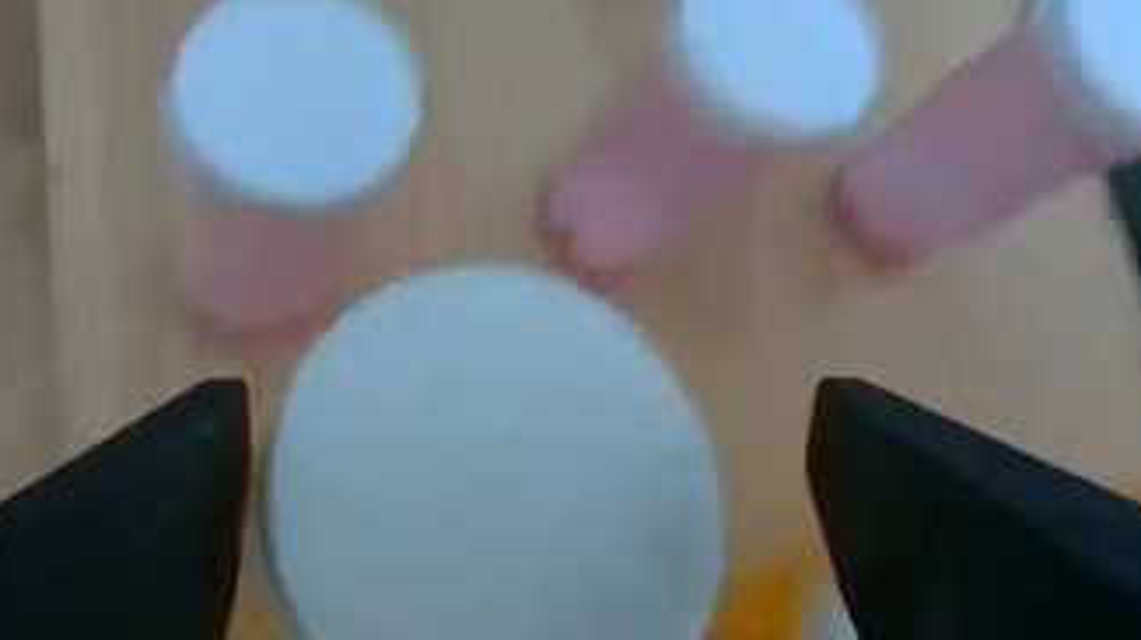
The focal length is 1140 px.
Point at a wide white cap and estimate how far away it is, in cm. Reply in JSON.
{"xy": [491, 515], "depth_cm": 10.3}
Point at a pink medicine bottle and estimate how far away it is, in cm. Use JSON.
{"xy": [1104, 78], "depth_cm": 14.6}
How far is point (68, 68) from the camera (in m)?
0.18
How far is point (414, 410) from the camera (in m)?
0.10
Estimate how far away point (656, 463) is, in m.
0.11
